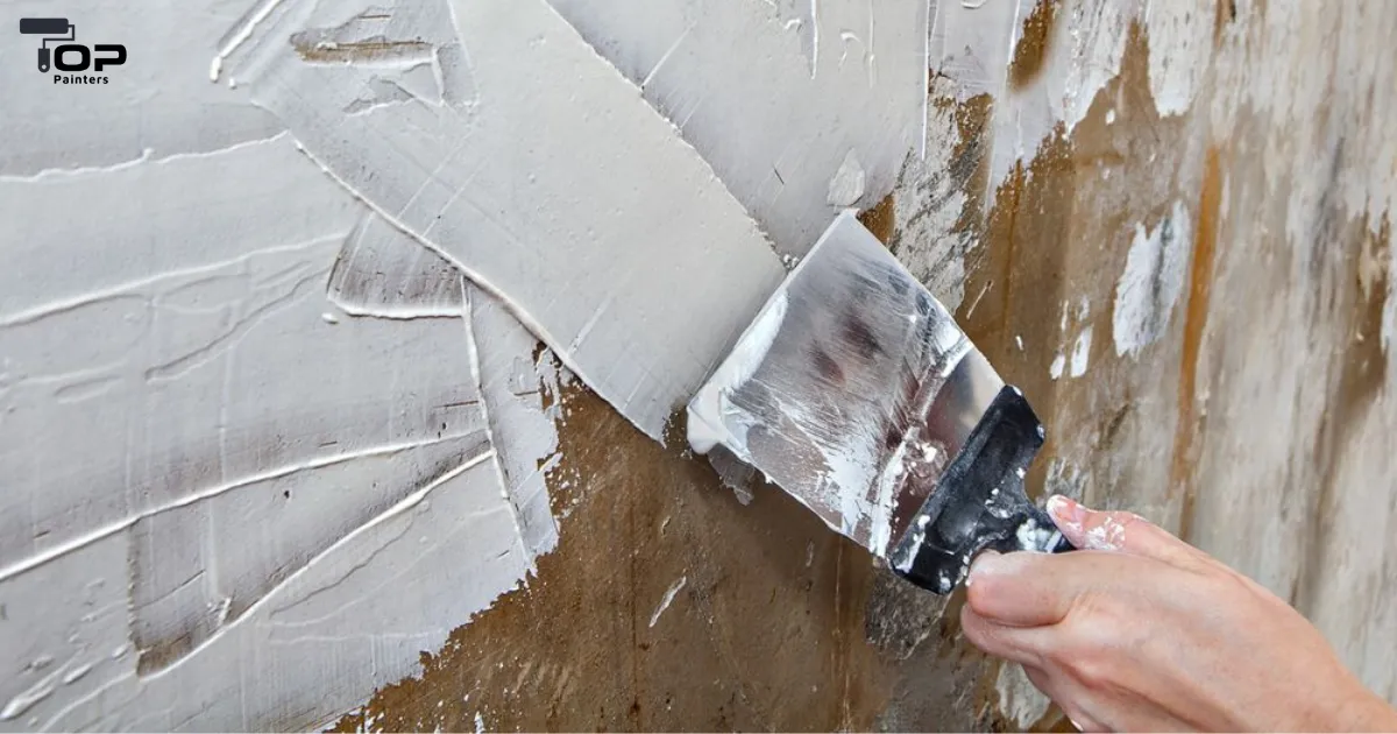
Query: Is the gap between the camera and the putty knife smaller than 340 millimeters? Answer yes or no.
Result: no
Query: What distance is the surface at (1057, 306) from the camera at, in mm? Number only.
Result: 778
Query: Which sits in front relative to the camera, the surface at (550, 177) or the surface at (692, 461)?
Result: surface at (550, 177)
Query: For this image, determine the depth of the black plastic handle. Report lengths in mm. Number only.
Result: 569
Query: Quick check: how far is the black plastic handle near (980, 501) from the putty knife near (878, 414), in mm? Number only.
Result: 55
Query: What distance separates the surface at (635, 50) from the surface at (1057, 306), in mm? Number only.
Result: 348
